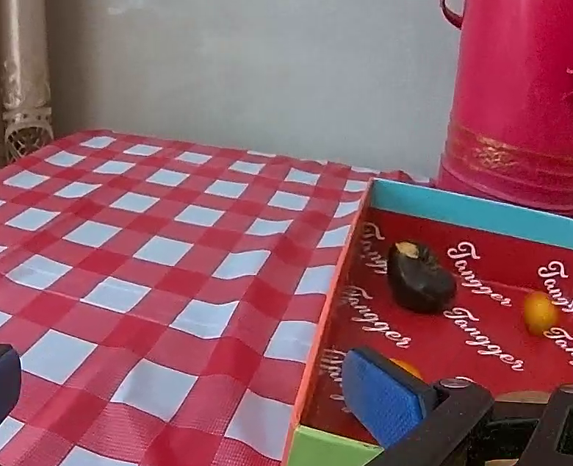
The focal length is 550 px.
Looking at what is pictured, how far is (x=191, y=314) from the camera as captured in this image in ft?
0.97

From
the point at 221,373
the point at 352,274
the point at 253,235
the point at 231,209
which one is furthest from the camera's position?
the point at 231,209

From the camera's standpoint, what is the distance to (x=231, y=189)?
1.541ft

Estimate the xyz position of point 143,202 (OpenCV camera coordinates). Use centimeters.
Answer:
(-11.2, -2.4, 42.4)

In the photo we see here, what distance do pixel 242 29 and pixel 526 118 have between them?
31.5 centimetres

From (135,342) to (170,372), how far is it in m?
0.03

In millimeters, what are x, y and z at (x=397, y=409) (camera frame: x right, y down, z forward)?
(24, 37, 110)

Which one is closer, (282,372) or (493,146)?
(282,372)

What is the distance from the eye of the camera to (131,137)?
0.58 meters

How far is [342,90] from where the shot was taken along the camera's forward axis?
0.56m

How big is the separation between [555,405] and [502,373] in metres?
0.20

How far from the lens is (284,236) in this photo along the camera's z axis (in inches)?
15.25

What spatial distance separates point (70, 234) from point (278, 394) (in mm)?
200

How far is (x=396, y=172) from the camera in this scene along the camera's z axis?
1.746ft

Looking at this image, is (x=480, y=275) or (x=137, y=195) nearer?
(x=480, y=275)

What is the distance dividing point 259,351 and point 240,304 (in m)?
0.04

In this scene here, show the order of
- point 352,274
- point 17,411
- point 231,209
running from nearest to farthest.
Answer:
point 17,411, point 352,274, point 231,209

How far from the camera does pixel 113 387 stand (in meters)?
0.23

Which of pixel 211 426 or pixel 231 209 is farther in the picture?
pixel 231 209

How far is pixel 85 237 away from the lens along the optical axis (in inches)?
14.18

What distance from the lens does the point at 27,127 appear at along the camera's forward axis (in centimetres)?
57.9

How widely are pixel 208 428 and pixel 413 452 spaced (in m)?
0.16

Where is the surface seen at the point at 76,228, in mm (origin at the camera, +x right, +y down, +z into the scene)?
(-148, -3, 371)
